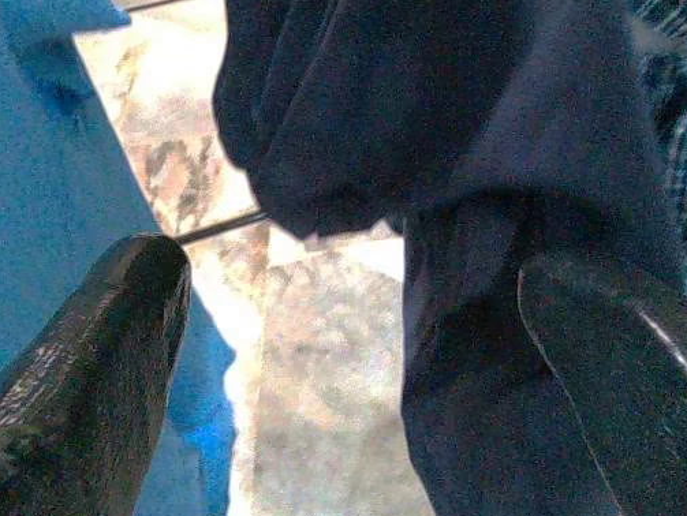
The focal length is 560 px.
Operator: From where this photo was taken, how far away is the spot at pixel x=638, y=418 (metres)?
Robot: 0.073 metres, roughly.
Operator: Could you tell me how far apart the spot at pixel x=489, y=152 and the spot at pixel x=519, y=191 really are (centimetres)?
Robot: ~1.0 centimetres
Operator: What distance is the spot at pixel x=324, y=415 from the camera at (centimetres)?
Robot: The spot at pixel x=324, y=415 sits about 73.6 centimetres away.
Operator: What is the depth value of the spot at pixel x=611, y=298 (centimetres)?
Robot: Somewhere near 7.7 centimetres.
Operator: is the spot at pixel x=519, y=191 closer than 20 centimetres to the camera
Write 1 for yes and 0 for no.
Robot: 1
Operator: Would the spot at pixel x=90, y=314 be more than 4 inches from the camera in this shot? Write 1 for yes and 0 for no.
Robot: 0
